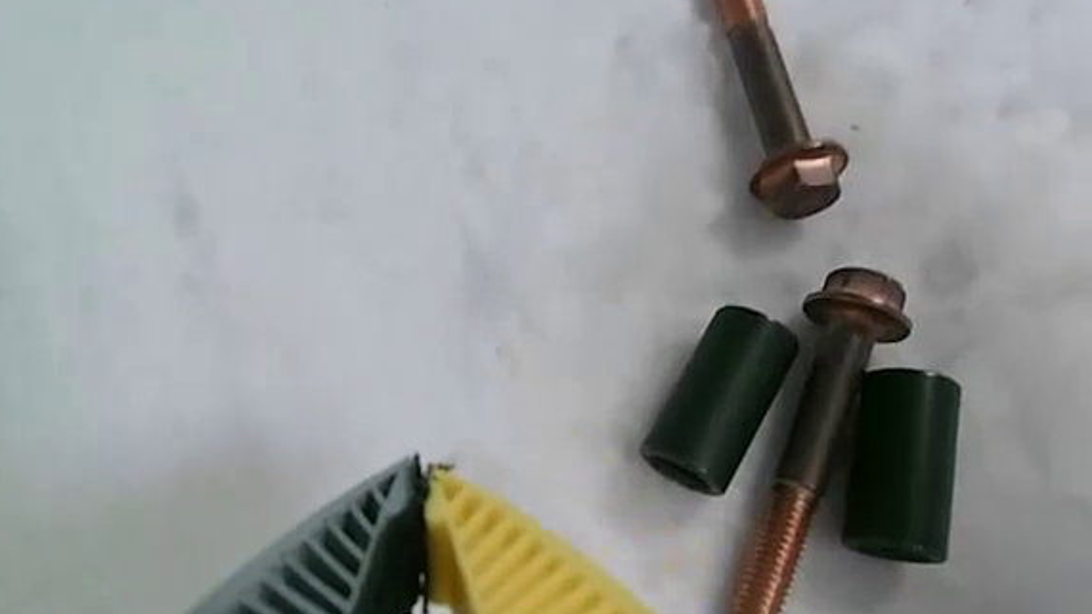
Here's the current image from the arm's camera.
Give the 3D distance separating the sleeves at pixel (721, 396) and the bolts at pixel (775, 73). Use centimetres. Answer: 7.9 cm
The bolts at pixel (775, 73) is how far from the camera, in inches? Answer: 7.6 in
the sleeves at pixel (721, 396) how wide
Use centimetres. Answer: 1.7 cm
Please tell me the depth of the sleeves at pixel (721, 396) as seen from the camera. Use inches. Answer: 6.5 in
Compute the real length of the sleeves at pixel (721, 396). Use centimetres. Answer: 3.7 cm
